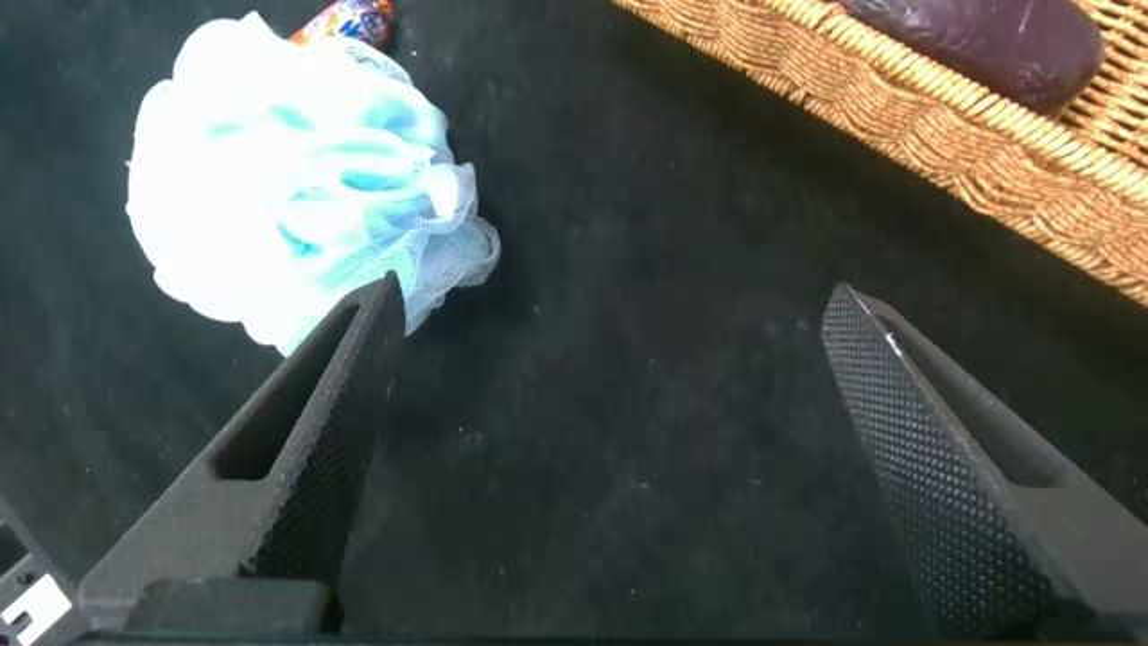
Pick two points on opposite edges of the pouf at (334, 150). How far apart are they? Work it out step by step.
True size: about 12.6 cm
Opposite edges: (246, 329), (383, 54)
Apparent size = sqrt((383 - 246)^2 + (329 - 54)^2) = 307 px
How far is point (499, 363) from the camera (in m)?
0.287
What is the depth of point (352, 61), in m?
0.227
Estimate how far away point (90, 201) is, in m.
0.365
